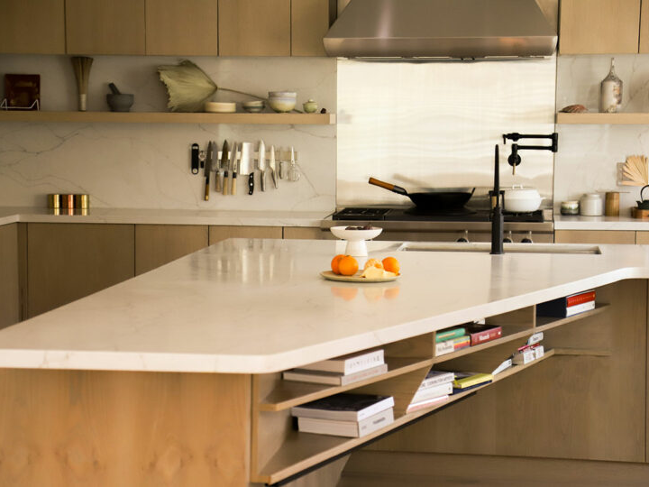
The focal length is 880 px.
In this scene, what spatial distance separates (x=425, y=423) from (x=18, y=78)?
3445mm

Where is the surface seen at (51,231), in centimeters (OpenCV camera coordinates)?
(-153, -7, 497)

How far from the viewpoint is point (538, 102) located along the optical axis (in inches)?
208

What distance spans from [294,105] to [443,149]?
0.95 m

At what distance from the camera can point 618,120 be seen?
4917 millimetres

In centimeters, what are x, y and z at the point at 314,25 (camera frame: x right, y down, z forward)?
(-6, -125, 509)

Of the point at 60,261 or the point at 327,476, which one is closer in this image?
the point at 327,476

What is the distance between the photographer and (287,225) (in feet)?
15.9

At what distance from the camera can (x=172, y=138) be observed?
5.50m

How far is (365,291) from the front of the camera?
2545mm

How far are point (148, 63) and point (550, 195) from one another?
2.59 meters

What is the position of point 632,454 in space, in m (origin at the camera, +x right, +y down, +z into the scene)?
(1.21, 0.83, 3.48)

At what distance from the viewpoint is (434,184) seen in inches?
213

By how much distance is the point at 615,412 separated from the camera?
11.3ft

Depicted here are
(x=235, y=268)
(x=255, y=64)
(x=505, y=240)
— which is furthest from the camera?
(x=255, y=64)

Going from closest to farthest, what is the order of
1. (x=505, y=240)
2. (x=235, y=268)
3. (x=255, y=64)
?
(x=235, y=268) → (x=505, y=240) → (x=255, y=64)

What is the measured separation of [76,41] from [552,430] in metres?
3.48

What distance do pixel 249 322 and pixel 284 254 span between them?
1.32 meters

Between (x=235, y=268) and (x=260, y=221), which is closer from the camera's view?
(x=235, y=268)

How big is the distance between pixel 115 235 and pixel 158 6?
135 centimetres

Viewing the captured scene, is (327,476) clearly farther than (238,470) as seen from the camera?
Yes

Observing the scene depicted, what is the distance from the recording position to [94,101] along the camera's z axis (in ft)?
18.1

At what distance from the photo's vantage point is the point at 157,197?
5.53 metres
